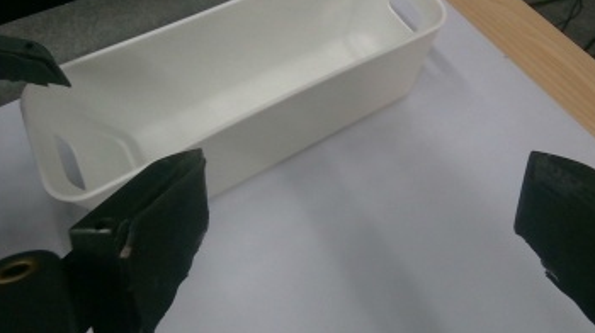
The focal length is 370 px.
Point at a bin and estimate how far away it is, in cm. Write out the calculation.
Pixel: (305, 90)
Edge pixels: (37, 169), (444, 10)
Span in pixels = √((444 − 37)² + (169 − 10)²) = 437 px
Physical span ≈ 27.6 cm
Depth = focal length × physical span / span in pixels = 370 × 27.6 / 437 = 23.4 cm
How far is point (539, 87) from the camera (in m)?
0.350
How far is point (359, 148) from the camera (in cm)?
31.8
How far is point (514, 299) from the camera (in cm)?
26.5
